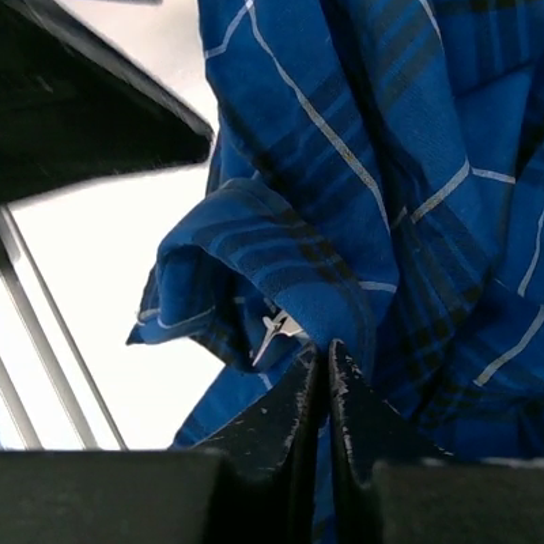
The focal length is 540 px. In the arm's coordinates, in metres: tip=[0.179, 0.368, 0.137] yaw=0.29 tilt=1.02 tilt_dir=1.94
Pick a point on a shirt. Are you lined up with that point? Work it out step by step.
Shirt: at (486, 154)
Where the gripper would land if lowered vertically: (322, 352)
Error right in the image: about 0.058 m
Error up in the image: about 0.083 m
Image right, in the arm's axes = (cos(yaw), sin(yaw)) = (cos(0.29), sin(0.29)) = (0.958, 0.286)
Image up, in the arm's axes = (-sin(yaw), cos(yaw)) = (-0.286, 0.958)
Move = error right * image right + error up * image up = 0.058 * (0.958, 0.286) + 0.083 * (-0.286, 0.958) = (0.032, 0.096) m
New position = tip + move = (0.179, 0.368) + (0.032, 0.096) = (0.211, 0.464) m
Distance to move = sqrt(0.032^2 + 0.096^2) = 0.101 m
Lined up (within 0.02 m)? 0.101 >= 0.02, so no
